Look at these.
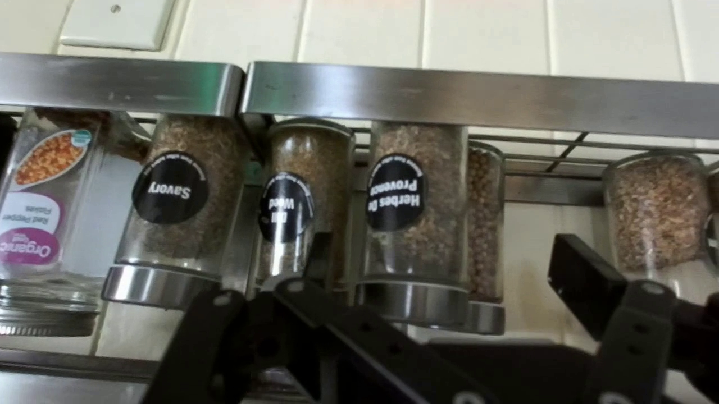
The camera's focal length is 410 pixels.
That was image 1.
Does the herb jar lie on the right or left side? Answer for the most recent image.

Left.

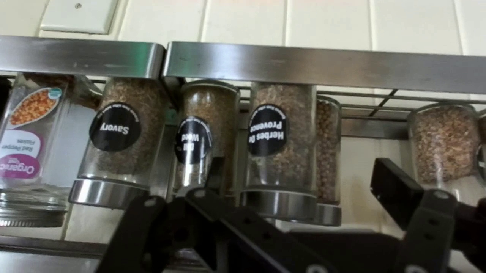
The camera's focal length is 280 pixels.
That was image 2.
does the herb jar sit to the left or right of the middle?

Left.

